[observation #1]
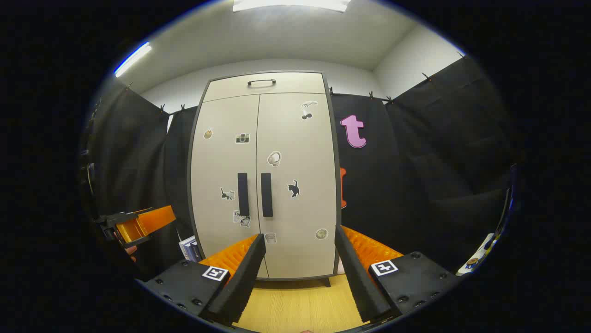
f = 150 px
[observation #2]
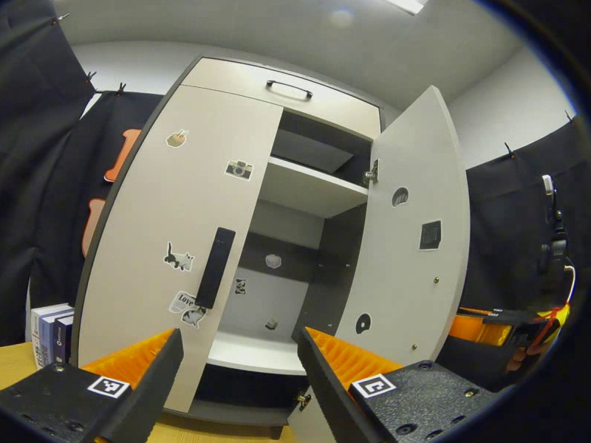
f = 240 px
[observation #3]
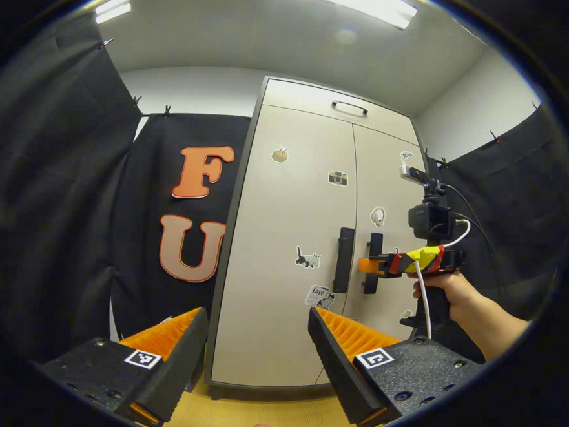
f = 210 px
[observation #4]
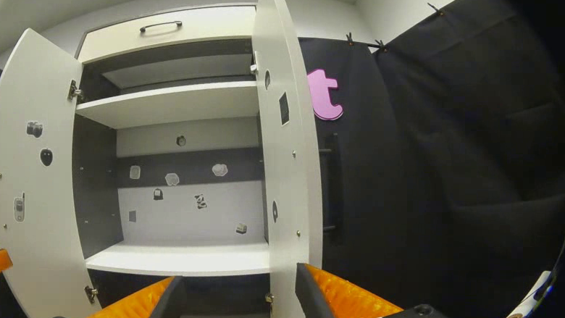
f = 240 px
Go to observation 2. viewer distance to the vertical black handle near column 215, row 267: 349 mm.
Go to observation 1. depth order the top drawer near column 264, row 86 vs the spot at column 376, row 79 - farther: The spot at column 376, row 79.
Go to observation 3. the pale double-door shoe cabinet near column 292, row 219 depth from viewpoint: 424 mm.
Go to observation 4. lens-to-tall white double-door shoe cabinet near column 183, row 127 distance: 409 mm.
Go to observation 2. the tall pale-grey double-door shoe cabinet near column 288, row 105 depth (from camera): 496 mm.
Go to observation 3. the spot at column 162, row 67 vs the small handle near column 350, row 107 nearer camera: The small handle near column 350, row 107.
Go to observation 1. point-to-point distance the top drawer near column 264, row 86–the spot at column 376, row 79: 1985 mm.
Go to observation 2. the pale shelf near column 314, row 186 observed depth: 537 mm.
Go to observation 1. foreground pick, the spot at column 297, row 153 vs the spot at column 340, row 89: The spot at column 297, row 153.
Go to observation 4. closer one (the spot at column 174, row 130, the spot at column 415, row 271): The spot at column 174, row 130.
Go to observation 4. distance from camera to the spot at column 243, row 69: 401 mm.
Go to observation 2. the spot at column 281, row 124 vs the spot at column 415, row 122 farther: The spot at column 281, row 124.
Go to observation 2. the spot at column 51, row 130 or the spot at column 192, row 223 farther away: The spot at column 51, row 130.
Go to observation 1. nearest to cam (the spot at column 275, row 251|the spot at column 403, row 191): The spot at column 275, row 251.
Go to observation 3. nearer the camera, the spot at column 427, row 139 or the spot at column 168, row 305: The spot at column 168, row 305.
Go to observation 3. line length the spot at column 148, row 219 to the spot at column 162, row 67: 2213 mm.
